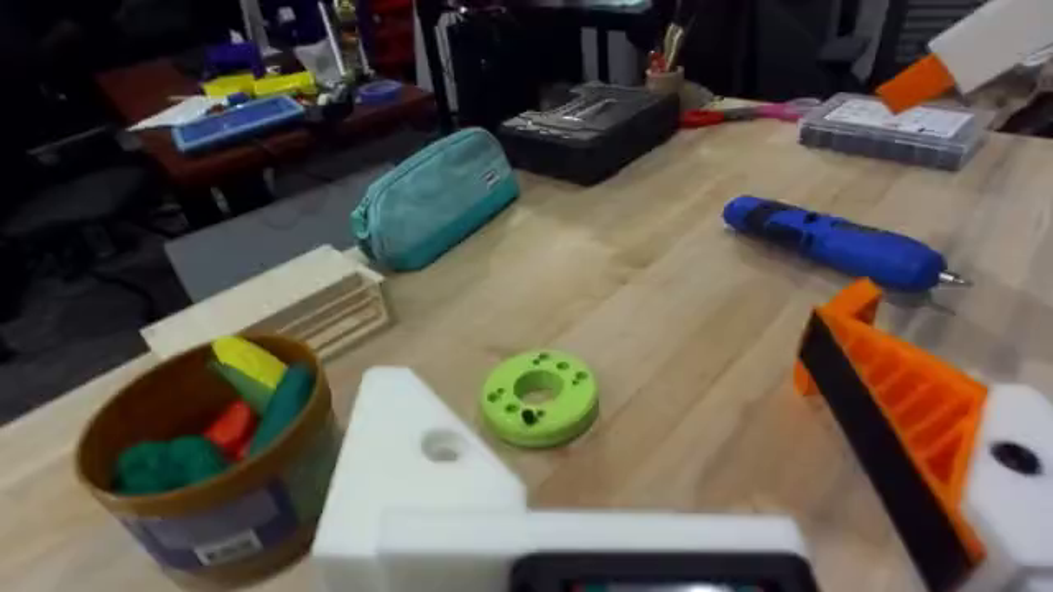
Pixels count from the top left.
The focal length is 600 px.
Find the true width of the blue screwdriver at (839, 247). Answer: Something like 1.8 inches.
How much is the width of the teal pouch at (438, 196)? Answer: I'd put it at 4.3 inches.
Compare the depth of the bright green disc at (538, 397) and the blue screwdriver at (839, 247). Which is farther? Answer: I think the blue screwdriver.
